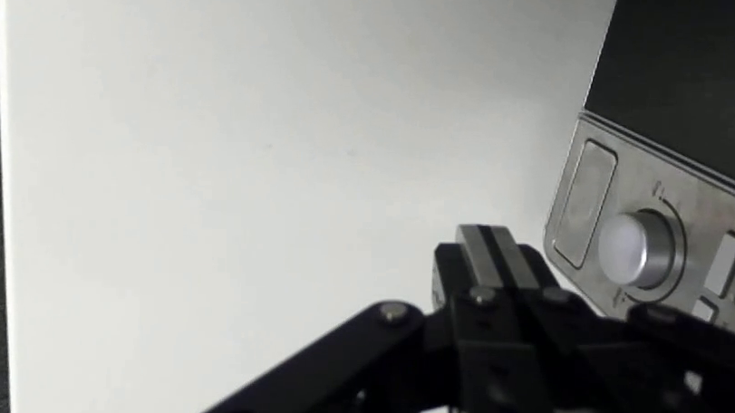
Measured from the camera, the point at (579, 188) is 12 in away.
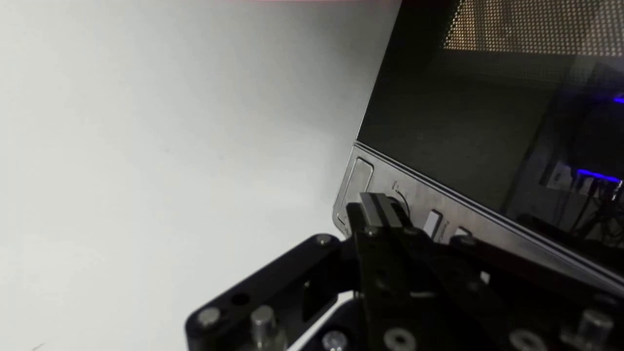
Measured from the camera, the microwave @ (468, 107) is 8 in away.
